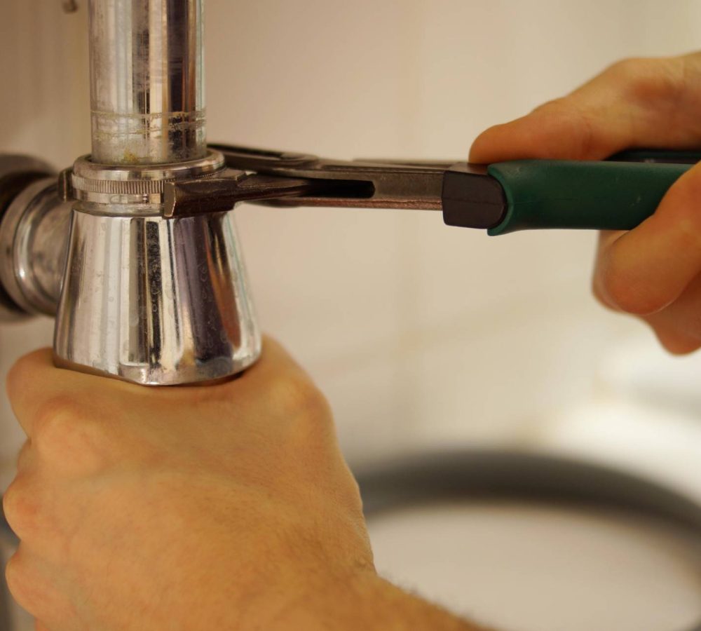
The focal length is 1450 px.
How wide does the hand have to open to take the chrome faucet base at pixel <155, 299>? 0.054 m.
How much jaw opening does the green rubber handle at pixel <581, 193> require? 0.019 m.
Distance of the knurled chrome nut at pixel <134, 179> from the lens? 0.397 m.
What's the physical length of the knurled chrome nut at pixel <134, 179>? 0.044 m.
From the knurled chrome nut at pixel <134, 179>, how far is the pliers jaw at pixel <341, 187>? 0.063 m.
Could you work out the distance between the chrome faucet base at pixel <155, 299> and the green rubber handle at pixel <581, 193>? 0.123 m.
